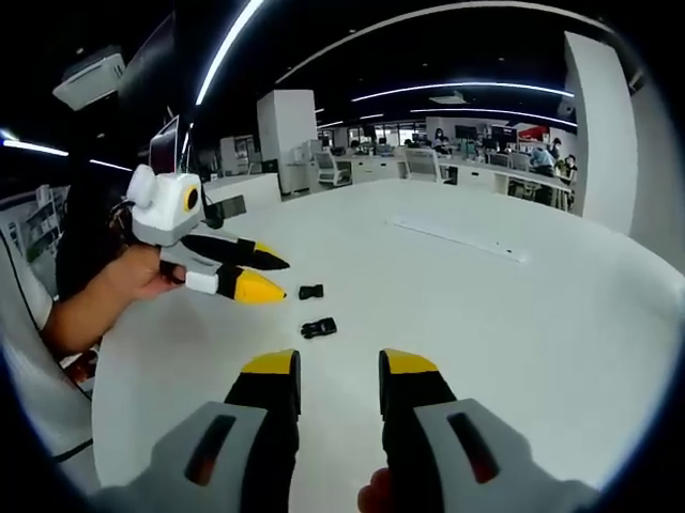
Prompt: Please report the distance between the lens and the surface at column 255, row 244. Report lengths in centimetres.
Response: Depth: 25.7cm.

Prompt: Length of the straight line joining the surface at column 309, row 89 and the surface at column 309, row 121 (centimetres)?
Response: I get 84.3cm.

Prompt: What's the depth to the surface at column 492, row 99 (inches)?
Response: It's roughly 119.5in from the lens.

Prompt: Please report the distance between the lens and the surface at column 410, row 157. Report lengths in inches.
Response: It's about 90.0in away.

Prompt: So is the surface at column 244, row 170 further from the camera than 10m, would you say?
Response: no

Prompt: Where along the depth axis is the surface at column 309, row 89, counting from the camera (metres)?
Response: Around 4.034m.

